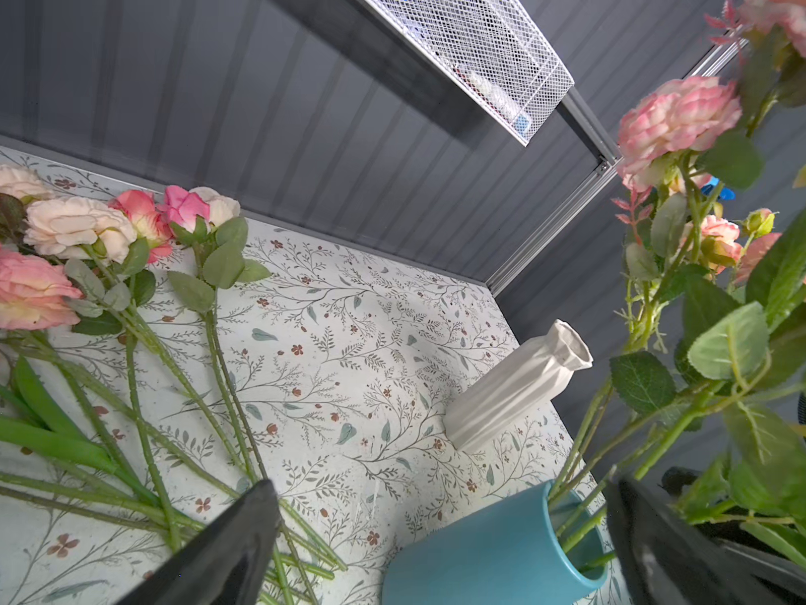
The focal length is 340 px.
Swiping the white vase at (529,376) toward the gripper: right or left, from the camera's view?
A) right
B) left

B

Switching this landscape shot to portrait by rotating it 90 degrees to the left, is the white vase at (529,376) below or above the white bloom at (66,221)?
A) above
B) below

A

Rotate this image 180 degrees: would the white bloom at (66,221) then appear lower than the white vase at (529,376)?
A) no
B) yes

B

